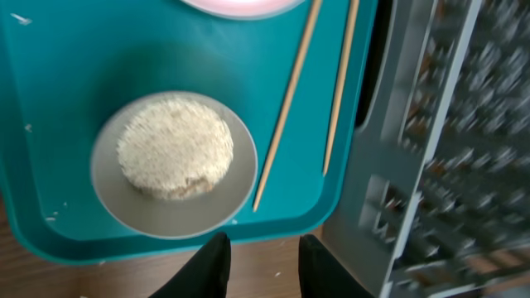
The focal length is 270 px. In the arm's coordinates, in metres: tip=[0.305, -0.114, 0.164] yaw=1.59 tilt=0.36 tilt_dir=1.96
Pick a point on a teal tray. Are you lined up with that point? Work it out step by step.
Teal tray: at (100, 53)
Where the gripper would land: (206, 133)
Offset right in the picture ≈ -0.075 m
Offset up in the picture ≈ 0.065 m
Picture right, in the arm's axes = (cos(yaw), sin(yaw)) = (cos(1.59), sin(1.59)) = (-0.019, 1.000)
Picture up, in the arm's axes = (-sin(yaw), cos(yaw)) = (-1.000, -0.019)
Move = offset right × picture right + offset up × picture up = -0.075 × (-0.019, 1.000) + 0.065 × (-1.000, -0.019) = (-0.064, -0.076) m
Target = tip + move = (0.305, -0.114) + (-0.064, -0.076) = (0.241, -0.190) m
Length of the move = √((-0.064)² + (-0.076)²) = 0.099 m
Lined up (within 0.02 m)? 0.099 ≥ 0.02, so no
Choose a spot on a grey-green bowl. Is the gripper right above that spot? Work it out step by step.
Grey-green bowl: at (174, 219)
Where the gripper would land: (206, 133)
Offset right in the picture ≈ -0.034 m
Offset up in the picture ≈ -0.073 m
Picture right, in the arm's axes = (cos(yaw), sin(yaw)) = (cos(1.59), sin(1.59)) = (-0.019, 1.000)
Picture up, in the arm's axes = (-sin(yaw), cos(yaw)) = (-1.000, -0.019)
Move = offset right × picture right + offset up × picture up = -0.034 × (-0.019, 1.000) + (-0.073) × (-1.000, -0.019) = (0.074, -0.033) m
Target = tip + move = (0.305, -0.114) + (0.074, -0.033) = (0.379, -0.147) m
Length of the move = √(0.074² + (-0.033)²) = 0.081 m
Lined up (within 0.02 m)? 0.081 ≥ 0.02, so no
